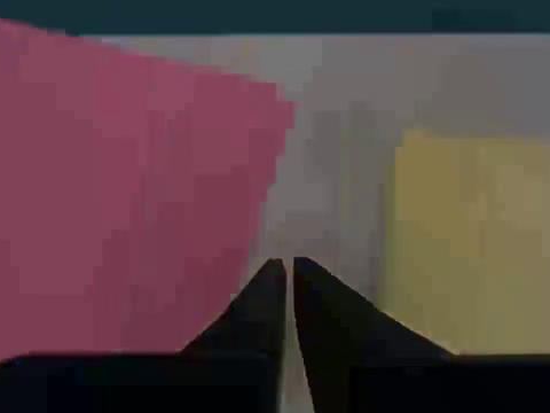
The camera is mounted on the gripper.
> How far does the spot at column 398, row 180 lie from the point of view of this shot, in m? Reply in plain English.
Along the camera's viewing axis, the spot at column 398, row 180 is 0.125 metres out.
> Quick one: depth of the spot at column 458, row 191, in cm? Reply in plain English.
The spot at column 458, row 191 lies at roughly 12.4 centimetres from the camera.
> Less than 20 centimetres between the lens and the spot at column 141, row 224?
Yes.
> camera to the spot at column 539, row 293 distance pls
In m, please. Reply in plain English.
The depth of the spot at column 539, row 293 is 0.119 metres.
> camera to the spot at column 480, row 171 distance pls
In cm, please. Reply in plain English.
The spot at column 480, row 171 lies at roughly 12.4 centimetres from the camera.
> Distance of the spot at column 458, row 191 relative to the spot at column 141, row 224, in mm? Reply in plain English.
Measured in 3D, the distance from the spot at column 141, row 224 to the spot at column 458, row 191 is 105 millimetres.
